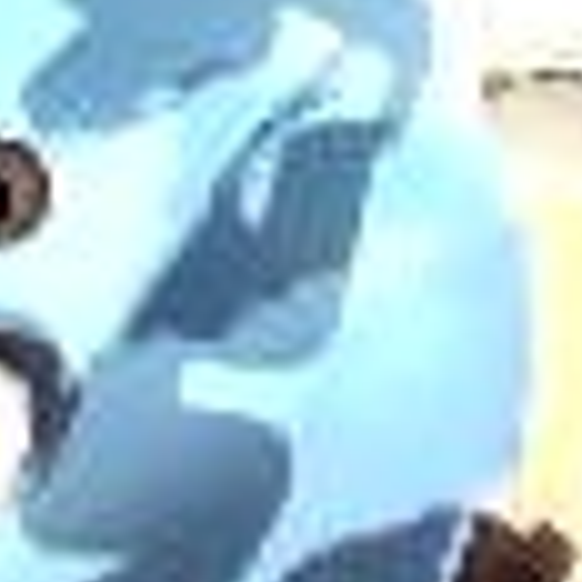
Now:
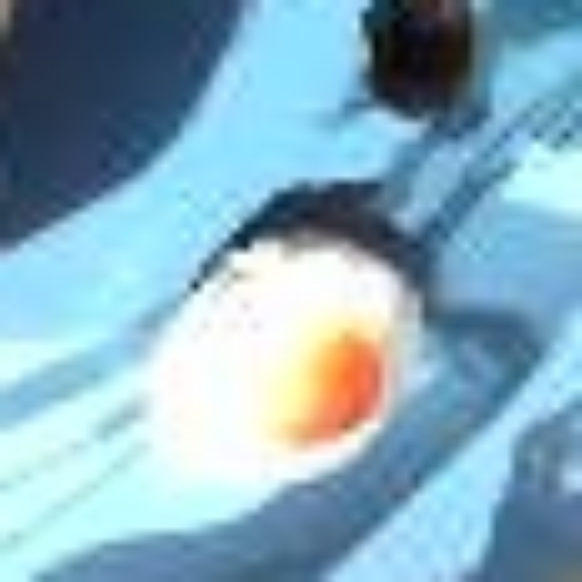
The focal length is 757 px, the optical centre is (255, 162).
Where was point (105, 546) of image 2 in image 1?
out of view
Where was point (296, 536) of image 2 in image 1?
out of view
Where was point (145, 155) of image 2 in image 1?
out of view
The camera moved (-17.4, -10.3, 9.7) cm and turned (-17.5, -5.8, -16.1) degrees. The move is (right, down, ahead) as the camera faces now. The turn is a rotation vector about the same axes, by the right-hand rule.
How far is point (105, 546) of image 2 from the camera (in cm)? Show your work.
Same point in image 1: out of view, so can't triangulate
Depth ≈ 33.2 cm
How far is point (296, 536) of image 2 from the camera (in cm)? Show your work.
Same point in image 1: out of view, so can't triangulate
Depth ≈ 39.4 cm
